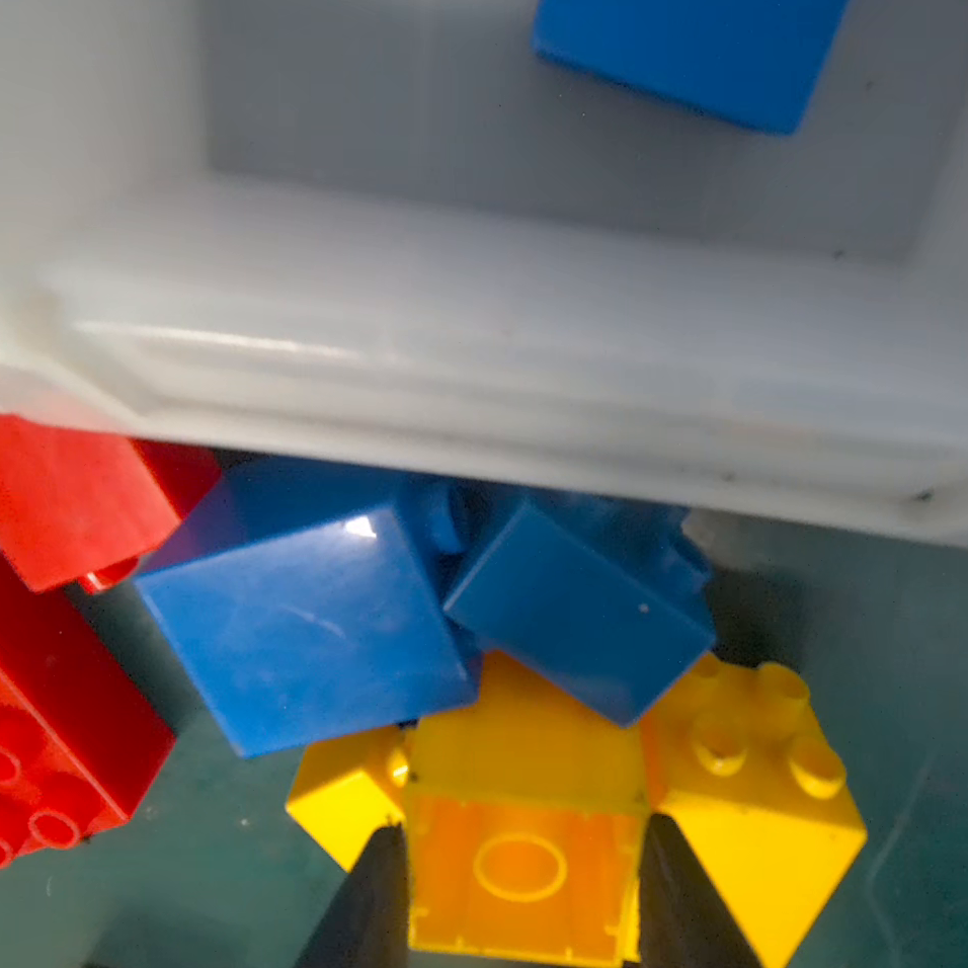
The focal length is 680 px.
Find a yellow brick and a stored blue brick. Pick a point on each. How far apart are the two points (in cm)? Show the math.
Yellow brick: at (529, 809), depth ≈ 9.6 cm
Stored blue brick: at (582, 577), depth ≈ 8.9 cm
Offset in the image plane ≈ 3.2 cm
Depth offset = 9.6 - 8.9 = 0.7 cm
Straight-line distance = √(offset in the image plane² + depth offset²) = √(3.2² + 0.7²) = 3.3 cm
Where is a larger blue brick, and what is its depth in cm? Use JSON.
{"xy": [691, 3], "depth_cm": 7.4}
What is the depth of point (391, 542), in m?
0.09
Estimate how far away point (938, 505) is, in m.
0.08
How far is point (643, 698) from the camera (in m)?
0.10
